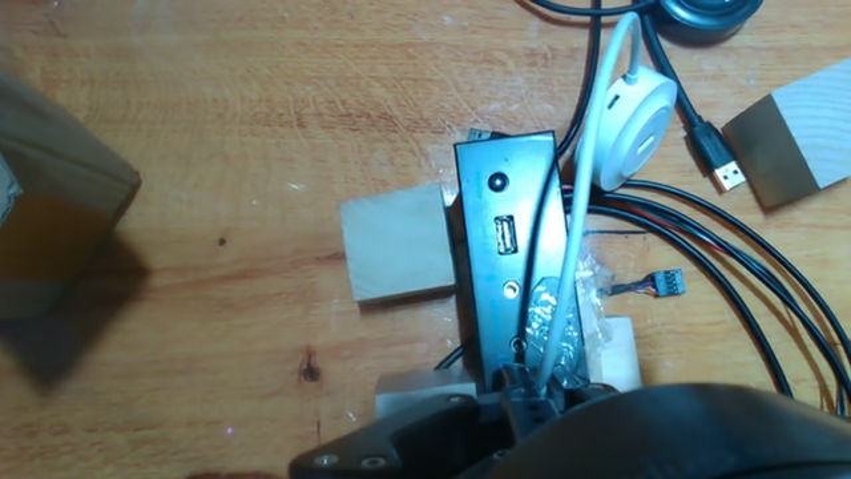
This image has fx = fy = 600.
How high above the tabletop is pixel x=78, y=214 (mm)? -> 37 millimeters.
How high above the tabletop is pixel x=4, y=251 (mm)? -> 65 millimeters.
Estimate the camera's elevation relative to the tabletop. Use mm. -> 324 millimeters.
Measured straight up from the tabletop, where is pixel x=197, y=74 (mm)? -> 0 millimeters.
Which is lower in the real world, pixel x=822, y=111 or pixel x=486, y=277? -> Pixel x=822, y=111.
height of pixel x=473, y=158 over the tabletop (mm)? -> 79 millimeters.
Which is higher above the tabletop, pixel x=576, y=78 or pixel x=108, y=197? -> Pixel x=108, y=197.
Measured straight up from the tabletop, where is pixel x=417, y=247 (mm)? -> 51 millimeters.
